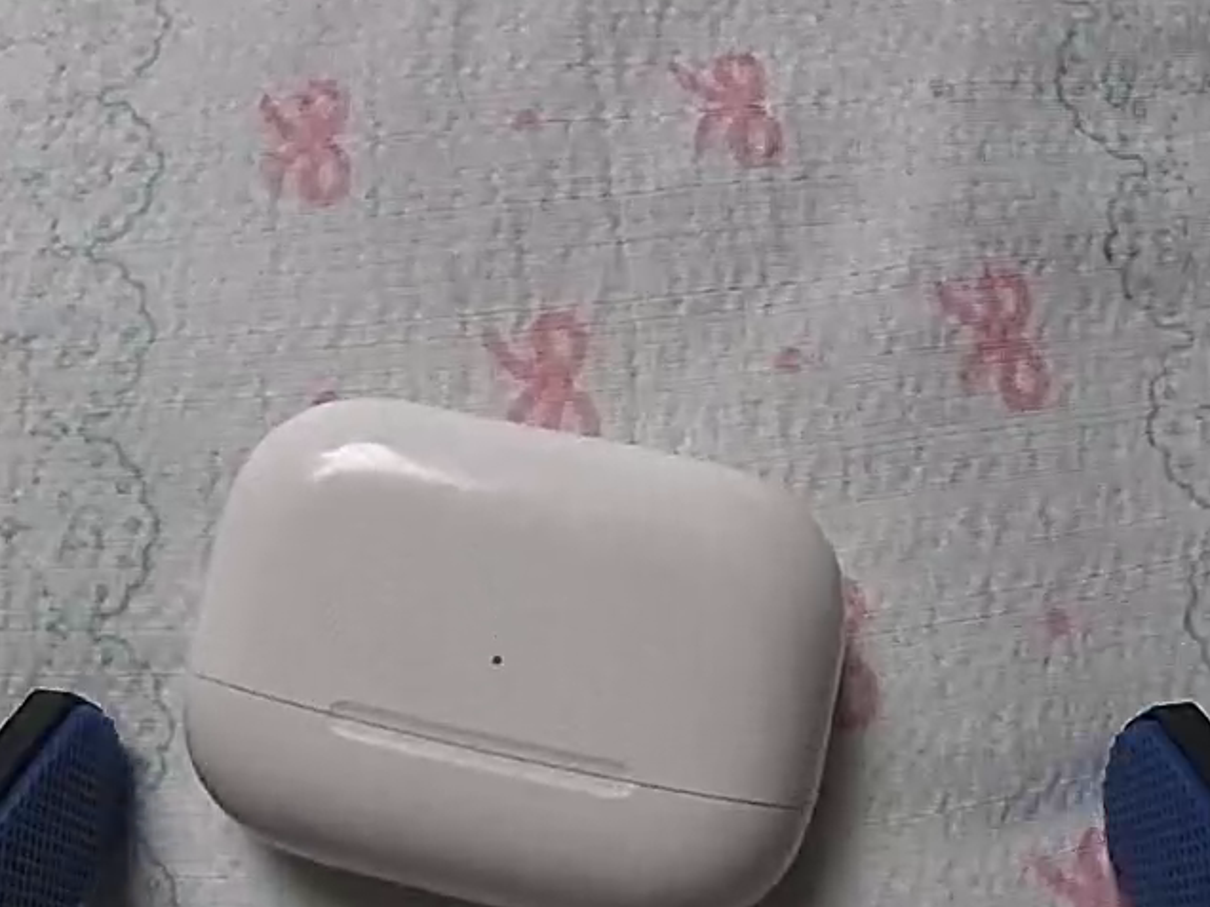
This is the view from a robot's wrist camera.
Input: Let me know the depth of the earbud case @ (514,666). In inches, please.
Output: Estimated at 4 in.
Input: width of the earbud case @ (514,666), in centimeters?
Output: Just about 5 cm.
